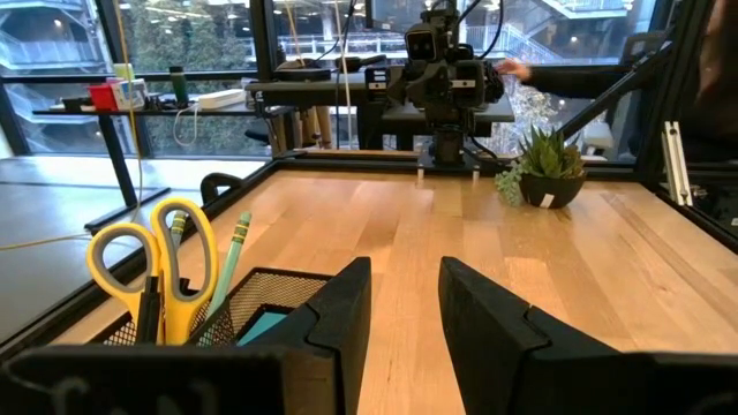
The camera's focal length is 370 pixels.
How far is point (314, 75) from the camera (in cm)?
112.7
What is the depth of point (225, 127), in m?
3.468
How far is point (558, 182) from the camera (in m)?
0.550
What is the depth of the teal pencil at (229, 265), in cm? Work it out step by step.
Real span ≈ 6.9 cm
Edges: (214, 311), (247, 213)
Apparent span = √((247 − 214)² + (311 − 213)²) = 103 px
Distance = focal length × real span / apparent span = 370 × 6.9 / 103 = 24.8 cm
